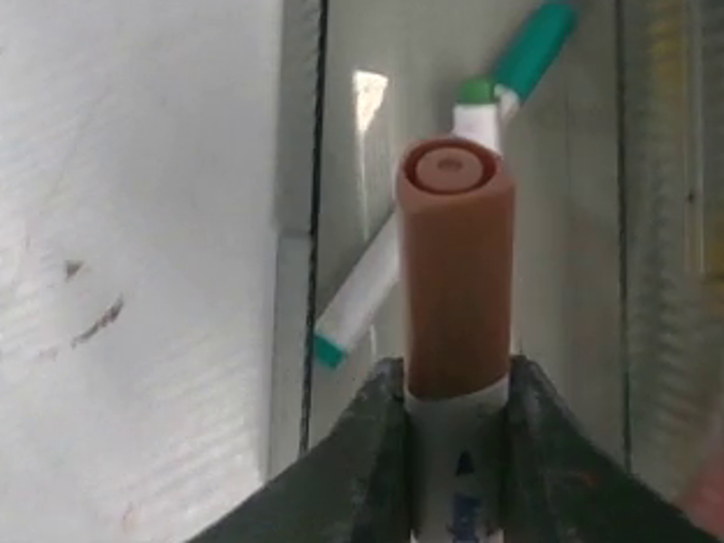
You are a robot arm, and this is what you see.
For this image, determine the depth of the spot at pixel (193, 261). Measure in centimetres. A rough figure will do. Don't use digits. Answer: twenty-eight centimetres
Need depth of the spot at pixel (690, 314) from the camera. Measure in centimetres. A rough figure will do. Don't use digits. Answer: twenty-two centimetres
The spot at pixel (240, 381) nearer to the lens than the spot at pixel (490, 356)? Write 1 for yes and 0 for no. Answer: 0
